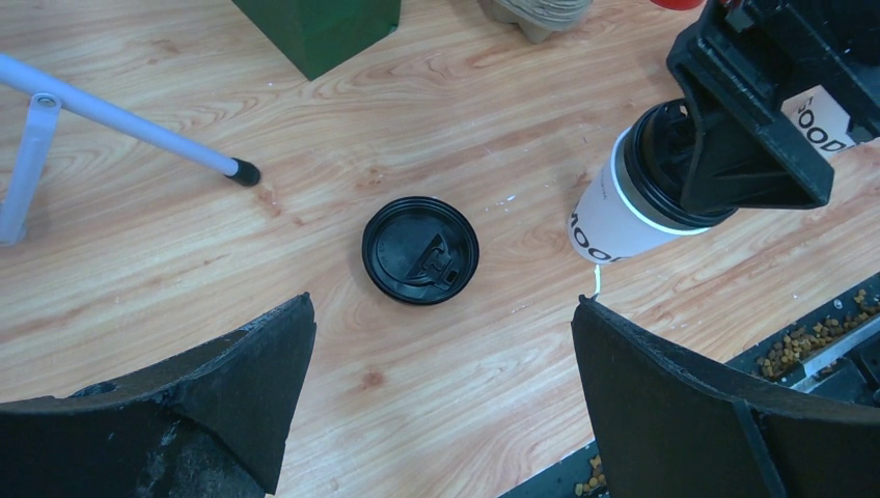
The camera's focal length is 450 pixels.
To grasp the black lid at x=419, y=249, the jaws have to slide left.
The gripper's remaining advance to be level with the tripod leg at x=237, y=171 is nineteen centimetres.
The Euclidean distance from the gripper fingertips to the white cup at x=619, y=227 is twenty-two centimetres.
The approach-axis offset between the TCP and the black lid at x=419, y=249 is fifteen centimetres.
